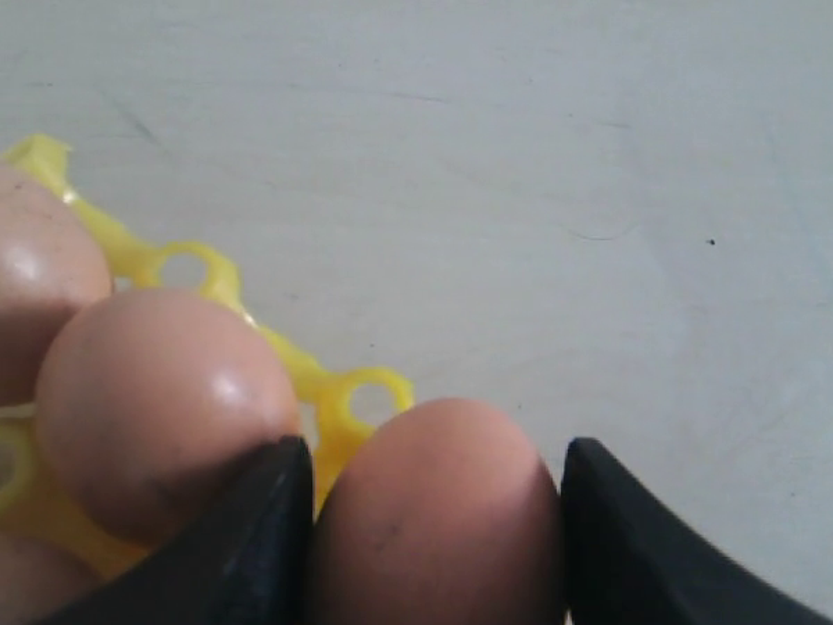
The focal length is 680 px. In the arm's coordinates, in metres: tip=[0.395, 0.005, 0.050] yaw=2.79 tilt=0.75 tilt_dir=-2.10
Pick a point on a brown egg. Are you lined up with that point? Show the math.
Brown egg: pixel (432, 543)
Going straight down, the gripper lands at: (438, 484)
Offset right in the picture ≈ -0.005 m
Offset up in the picture ≈ -0.010 m
Picture right, in the arm's axes = (cos(yaw), sin(yaw)) = (cos(2.79), sin(2.79)) = (-0.939, 0.344)
Picture up, in the arm's axes = (-sin(yaw), cos(yaw)) = (-0.344, -0.939)
Move = offset right × picture right + offset up × picture up = -0.005 × (-0.939, 0.344) + (-0.010) × (-0.344, -0.939) = (0.008, 0.008) m
New position = tip + move = (0.395, 0.005) + (0.008, 0.008) = (0.403, 0.013) m
Distance to move = √(0.008² + 0.008²) = 0.011 m
Lined up (within 0.02 m)? 0.011 < 0.02, so yes
